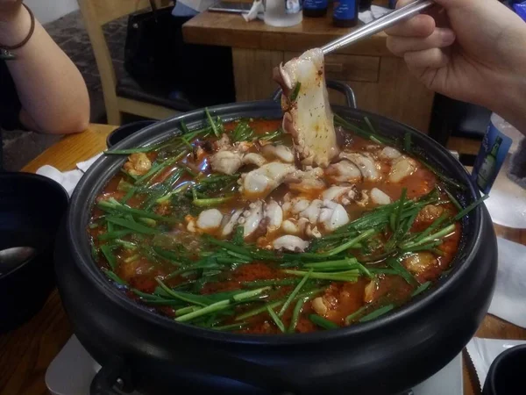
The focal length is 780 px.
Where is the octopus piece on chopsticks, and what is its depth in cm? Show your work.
Location: (308, 108)
Endpoints: (298, 57), (318, 165)
Size in the image = √((318 - 298)² + (165 - 57)²) = 110 px
True size ≈ 9.8 cm
Depth = focal length × true size / size in the image = 780 × 9.8 / 110 = 69.5 cm
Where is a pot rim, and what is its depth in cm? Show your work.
Location: (270, 339)
Endpoints: (70, 240), (473, 254)
Size in the image = √((473 - 70)² + (254 - 240)²) = 403 px
True size ≈ 28.2 cm
Depth = focal length × true size / size in the image = 780 × 28.2 / 403 = 54.6 cm
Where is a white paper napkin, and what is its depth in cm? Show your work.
Location: (67, 175)
Endpoints: (37, 173), (102, 154)
Size in the image = √((102 - 37)² + (173 - 154)²) = 68 px
True size ≈ 7.0 cm
Depth = focal length × true size / size in the image = 780 × 7.0 / 68 = 80.3 cm
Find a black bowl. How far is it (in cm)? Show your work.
Location: (126, 132)
Endpoints: (106, 141), (156, 121)
Size in the image = √((156 - 106)² + (141 - 121)²) = 54 px
True size ≈ 5.4 cm
Depth = focal length × true size / size in the image = 780 × 5.4 / 54 = 78.0 cm
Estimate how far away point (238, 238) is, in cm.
62.0
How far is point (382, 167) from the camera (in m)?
0.702
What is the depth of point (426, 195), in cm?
65.9
